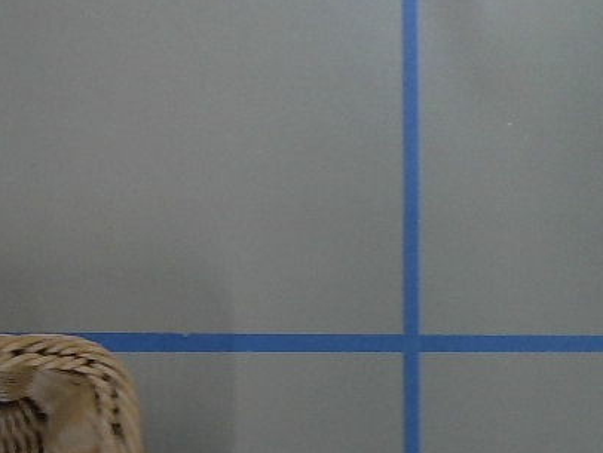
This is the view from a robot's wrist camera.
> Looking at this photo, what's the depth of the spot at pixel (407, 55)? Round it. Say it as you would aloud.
Forty-four centimetres.
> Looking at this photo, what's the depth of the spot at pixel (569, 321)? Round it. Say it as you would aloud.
Forty-five centimetres.
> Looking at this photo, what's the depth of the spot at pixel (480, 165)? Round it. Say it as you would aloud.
Forty-four centimetres.
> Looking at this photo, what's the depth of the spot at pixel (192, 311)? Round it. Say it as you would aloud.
Thirty-seven centimetres.
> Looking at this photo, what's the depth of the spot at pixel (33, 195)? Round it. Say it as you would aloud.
Thirty-five centimetres.
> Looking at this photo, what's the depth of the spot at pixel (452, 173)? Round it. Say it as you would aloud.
Forty-four centimetres.
